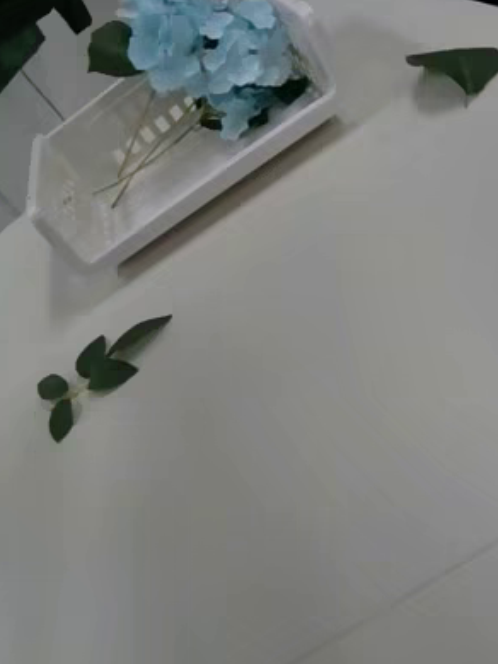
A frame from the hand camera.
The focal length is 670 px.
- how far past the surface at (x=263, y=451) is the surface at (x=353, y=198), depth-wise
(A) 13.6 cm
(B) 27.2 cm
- A
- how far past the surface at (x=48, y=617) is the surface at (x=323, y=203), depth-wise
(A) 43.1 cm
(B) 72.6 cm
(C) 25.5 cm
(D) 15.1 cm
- D
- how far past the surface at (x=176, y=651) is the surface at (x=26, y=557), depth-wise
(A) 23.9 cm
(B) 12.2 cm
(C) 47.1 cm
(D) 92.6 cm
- B
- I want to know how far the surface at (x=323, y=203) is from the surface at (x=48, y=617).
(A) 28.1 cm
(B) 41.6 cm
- B
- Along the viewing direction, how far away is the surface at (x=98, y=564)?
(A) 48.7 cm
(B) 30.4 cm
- A
